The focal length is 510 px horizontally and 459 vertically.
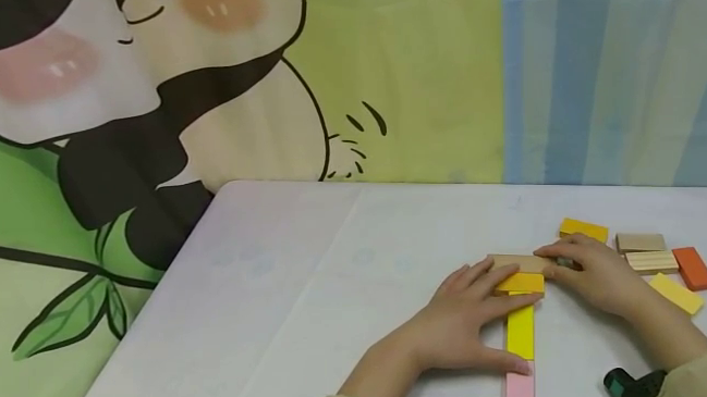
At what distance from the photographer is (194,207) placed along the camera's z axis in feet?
2.645

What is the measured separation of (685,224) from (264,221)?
58.1 centimetres

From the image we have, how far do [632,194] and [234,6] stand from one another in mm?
599

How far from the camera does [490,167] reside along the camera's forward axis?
725mm

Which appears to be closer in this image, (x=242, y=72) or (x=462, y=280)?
(x=462, y=280)

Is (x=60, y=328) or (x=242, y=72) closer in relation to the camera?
(x=60, y=328)

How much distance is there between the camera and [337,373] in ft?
1.918

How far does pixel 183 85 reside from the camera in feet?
2.366

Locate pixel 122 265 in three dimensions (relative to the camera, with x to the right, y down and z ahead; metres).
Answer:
(-0.274, 0.088, 0.718)

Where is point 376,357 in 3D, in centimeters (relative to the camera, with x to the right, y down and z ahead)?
(2.6, 17.4, 52.8)

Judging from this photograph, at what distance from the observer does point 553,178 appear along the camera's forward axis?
2.326ft

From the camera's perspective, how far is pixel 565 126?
0.625 meters

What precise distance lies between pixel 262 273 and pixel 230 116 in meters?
0.249

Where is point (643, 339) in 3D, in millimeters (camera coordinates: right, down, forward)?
(302, 168, 498)

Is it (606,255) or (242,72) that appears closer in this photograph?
(606,255)

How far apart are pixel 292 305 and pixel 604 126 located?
0.468 m

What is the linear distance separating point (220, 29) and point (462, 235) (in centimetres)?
41.9

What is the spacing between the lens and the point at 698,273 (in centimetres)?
55.2

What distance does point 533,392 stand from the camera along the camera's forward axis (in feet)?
1.670

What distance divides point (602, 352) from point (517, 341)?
92 millimetres

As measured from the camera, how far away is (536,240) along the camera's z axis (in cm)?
65.0
